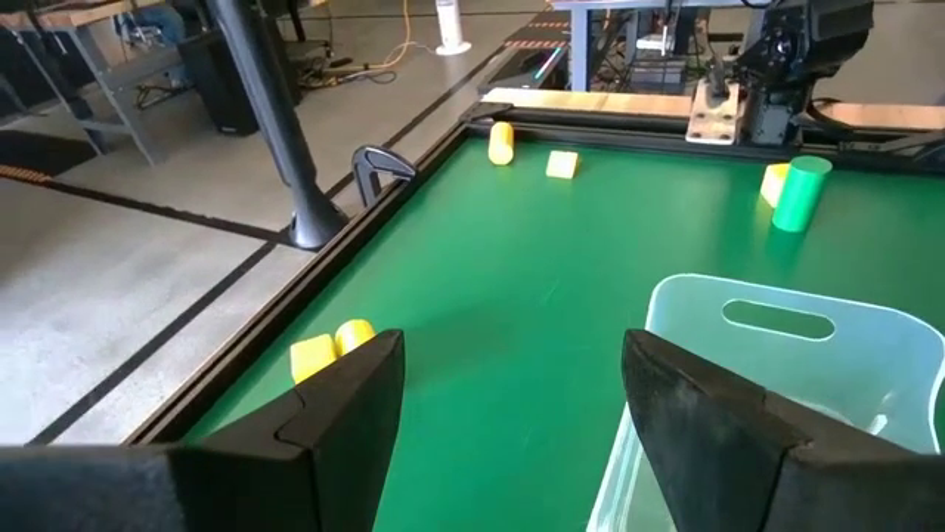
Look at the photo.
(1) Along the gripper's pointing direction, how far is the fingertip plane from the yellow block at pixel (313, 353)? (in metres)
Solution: That'd be 0.207 metres.
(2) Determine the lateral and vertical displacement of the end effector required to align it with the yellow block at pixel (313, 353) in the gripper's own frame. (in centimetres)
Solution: Shift 12.8 centimetres to the left and 11.9 centimetres down.
